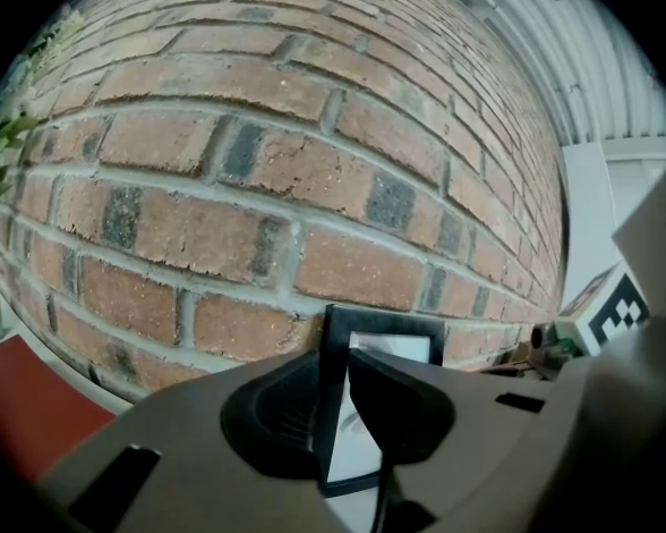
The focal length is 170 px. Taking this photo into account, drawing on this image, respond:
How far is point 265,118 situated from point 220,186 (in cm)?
5.6

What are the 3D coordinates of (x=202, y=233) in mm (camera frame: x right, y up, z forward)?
(-80, 21, 89)

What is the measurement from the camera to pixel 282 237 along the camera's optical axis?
0.343 feet

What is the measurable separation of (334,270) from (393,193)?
76 mm

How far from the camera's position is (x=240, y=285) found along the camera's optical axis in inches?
3.94

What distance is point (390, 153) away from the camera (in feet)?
0.390

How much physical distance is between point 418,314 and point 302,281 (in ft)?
0.367

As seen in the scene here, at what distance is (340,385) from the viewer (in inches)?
3.99

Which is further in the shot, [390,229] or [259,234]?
[390,229]

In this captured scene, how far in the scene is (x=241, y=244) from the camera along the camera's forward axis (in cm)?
9.8

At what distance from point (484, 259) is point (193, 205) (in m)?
0.291

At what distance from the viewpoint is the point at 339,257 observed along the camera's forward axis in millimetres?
117

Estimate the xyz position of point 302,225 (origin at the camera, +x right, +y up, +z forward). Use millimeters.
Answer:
(-19, 27, 107)

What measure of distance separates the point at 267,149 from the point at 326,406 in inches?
6.87

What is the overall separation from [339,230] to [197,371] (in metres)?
0.148

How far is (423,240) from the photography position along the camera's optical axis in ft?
0.453

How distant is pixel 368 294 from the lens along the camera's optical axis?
0.127 m

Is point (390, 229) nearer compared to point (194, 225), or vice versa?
point (194, 225)

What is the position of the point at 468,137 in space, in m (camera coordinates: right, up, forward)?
(0.163, 0.158, 0.145)

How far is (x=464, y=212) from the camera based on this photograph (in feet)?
0.499

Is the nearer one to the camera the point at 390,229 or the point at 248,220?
the point at 248,220
